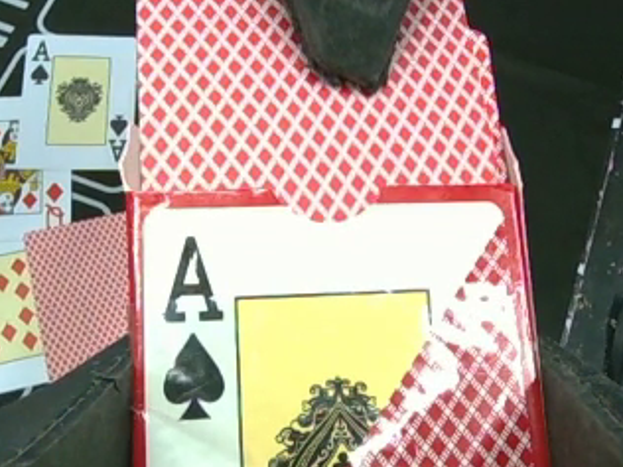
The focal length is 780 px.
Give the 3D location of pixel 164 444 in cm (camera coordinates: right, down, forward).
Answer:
(-2.1, 3.1, 11.2)

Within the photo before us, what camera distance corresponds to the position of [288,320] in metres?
0.119

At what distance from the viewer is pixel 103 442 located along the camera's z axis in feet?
0.328

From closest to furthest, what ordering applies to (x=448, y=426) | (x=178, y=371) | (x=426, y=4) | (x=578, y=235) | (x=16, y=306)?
(x=448, y=426), (x=178, y=371), (x=426, y=4), (x=16, y=306), (x=578, y=235)

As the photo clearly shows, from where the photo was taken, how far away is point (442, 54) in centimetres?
14.0

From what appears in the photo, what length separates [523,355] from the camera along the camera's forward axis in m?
0.120

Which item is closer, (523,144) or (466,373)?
(466,373)

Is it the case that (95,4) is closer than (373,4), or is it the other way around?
(373,4)

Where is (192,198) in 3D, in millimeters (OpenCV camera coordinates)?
(-19, -6, 126)

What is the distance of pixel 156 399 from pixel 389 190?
50 millimetres

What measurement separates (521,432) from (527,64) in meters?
0.413

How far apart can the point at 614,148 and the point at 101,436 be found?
0.441 m

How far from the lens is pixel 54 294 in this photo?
16.17 inches

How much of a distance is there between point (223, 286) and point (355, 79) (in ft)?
0.142

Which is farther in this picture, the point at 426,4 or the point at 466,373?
the point at 426,4

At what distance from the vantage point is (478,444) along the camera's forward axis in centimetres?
8.8

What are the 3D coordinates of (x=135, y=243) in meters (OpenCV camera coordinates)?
(-0.027, 0.002, 0.123)

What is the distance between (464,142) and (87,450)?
78 mm

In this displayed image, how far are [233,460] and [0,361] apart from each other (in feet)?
1.140

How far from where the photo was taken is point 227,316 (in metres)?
0.119

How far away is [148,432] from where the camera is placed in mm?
113

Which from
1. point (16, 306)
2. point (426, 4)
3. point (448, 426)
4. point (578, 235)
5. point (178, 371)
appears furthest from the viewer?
point (578, 235)

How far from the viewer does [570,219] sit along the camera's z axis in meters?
0.454
